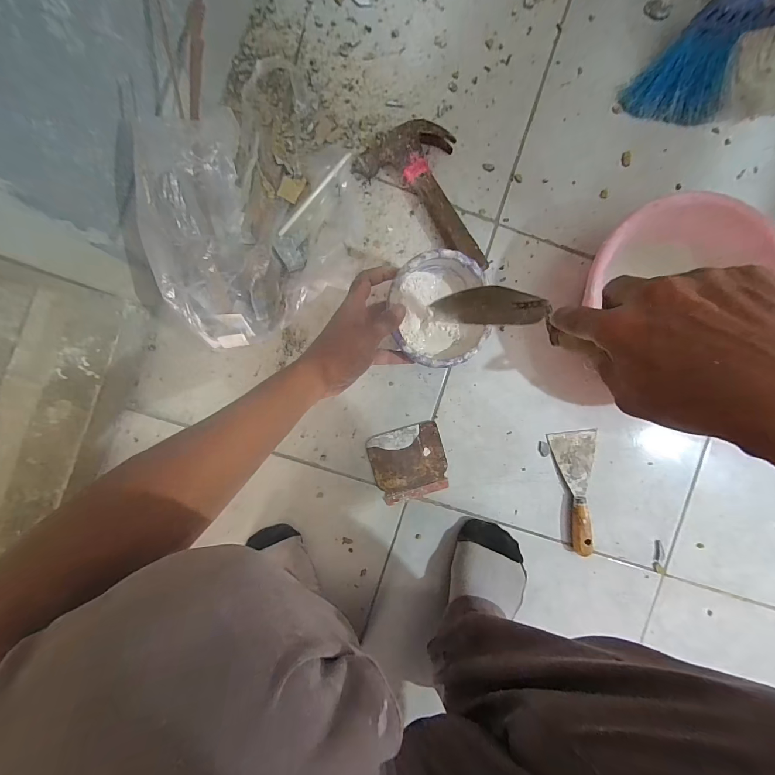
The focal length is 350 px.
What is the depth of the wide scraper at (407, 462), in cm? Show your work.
Edges: (372, 473), (444, 451)
Real span across the line of sight ≈ 10.6 cm
Span in pixels = √((444 - 372)² + (473 - 451)²) = 75 px
Depth = focal length × real span / span in pixels = 350 × 10.6 / 75 = 49.5 cm
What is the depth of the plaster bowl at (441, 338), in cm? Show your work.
Edges: (439, 248), (439, 368)
Real span across the line of sight ≈ 14.0 cm
Span in pixels = 368 - 248 = 120 px
Depth = focal length × real span / span in pixels = 350 × 14.0 / 120 = 40.8 cm
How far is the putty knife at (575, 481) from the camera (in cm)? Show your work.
Edges: (578, 430), (578, 555)
Real span across the line of sight ≈ 17.9 cm
Span in pixels = 555 - 430 = 125 px
Depth = focal length × real span / span in pixels = 350 × 17.9 / 125 = 50.1 cm
